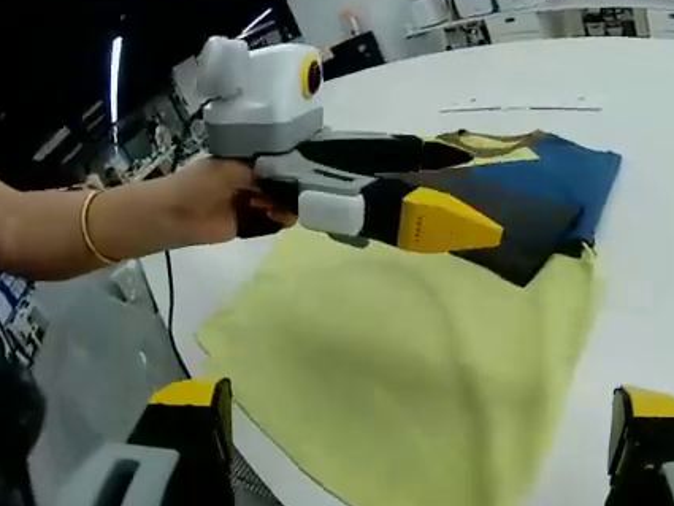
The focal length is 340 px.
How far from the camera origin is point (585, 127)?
318 millimetres

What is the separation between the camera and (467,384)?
18.8 cm

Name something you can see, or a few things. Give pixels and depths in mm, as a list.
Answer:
- flat pale-yellow template (417, 387): 205 mm

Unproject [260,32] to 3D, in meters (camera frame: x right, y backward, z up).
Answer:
(-1.484, -4.627, 3.565)

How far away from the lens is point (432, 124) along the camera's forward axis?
1.702 ft

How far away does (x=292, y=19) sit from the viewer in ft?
9.040

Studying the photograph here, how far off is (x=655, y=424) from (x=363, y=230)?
133 mm

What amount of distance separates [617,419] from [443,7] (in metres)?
2.852

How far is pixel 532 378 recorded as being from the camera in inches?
6.57

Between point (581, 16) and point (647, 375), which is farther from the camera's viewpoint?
point (581, 16)

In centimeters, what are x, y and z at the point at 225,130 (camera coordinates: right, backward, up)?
(-6.6, -17.6, 6.7)

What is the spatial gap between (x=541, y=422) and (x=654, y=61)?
0.739 meters

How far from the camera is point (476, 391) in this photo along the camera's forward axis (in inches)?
7.15

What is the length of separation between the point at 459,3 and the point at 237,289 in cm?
248.0

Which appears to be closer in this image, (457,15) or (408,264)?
(408,264)

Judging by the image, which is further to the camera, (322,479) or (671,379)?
(322,479)

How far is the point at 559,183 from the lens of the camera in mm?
264

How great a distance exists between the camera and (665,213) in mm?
179
